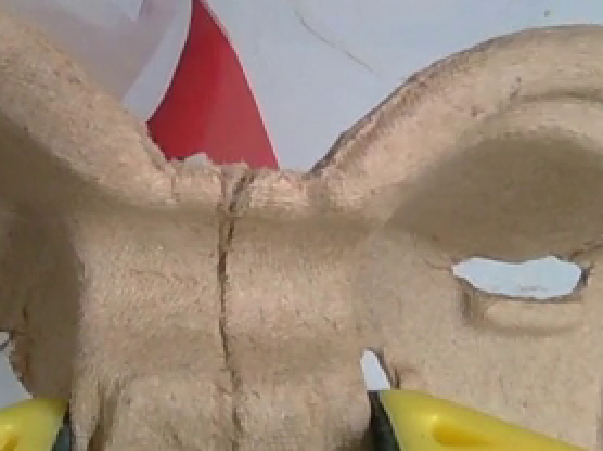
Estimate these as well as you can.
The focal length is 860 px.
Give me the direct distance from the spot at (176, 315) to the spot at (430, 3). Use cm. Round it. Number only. 47
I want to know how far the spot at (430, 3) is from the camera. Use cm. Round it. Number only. 52
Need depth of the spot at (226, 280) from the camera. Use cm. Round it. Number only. 8
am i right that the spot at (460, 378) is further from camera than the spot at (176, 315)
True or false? true
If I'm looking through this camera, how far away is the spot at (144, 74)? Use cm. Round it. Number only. 25
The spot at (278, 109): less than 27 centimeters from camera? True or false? false
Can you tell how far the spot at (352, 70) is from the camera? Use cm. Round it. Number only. 51
